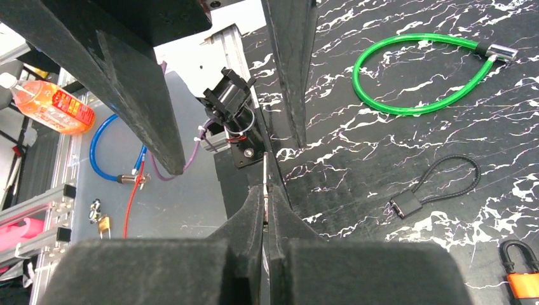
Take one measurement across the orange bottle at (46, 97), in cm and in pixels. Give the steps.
True size ≈ 9.7 cm
Endpoints: (36, 120), (53, 84)
Size in pixels = √((53 - 36)² + (120 - 84)²) = 40 px
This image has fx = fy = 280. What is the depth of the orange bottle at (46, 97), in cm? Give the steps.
Depth = focal length × true size / size in pixels = 280 × 9.7 / 40 = 67.9 cm
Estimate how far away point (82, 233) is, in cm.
60.9
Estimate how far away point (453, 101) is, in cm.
46.0
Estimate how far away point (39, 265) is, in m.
0.612
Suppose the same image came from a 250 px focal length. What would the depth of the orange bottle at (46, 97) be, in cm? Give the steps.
Depth = focal length × true size / size in pixels = 250 × 9.7 / 40 = 60.6 cm
